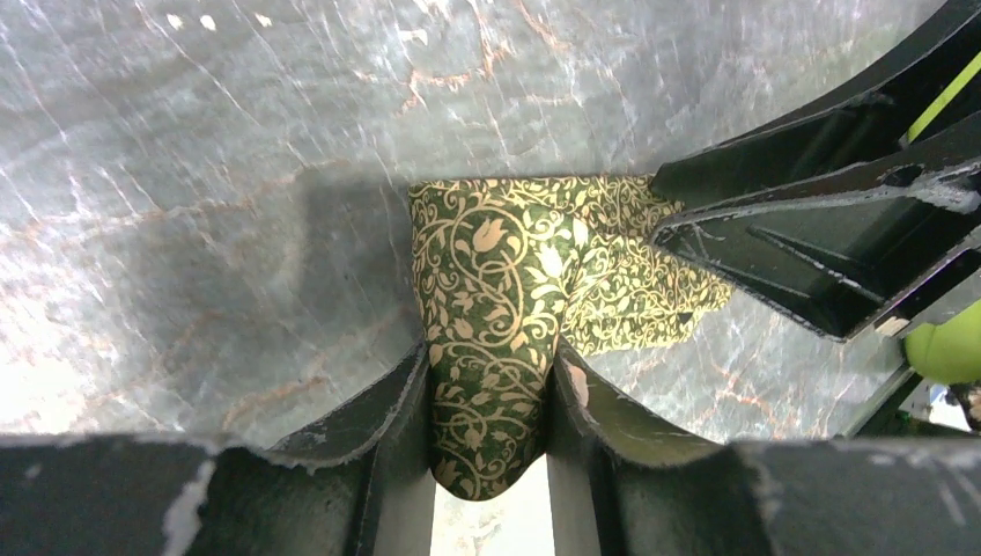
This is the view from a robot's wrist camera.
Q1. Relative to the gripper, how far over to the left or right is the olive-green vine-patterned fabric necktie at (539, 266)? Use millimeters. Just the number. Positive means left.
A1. -11

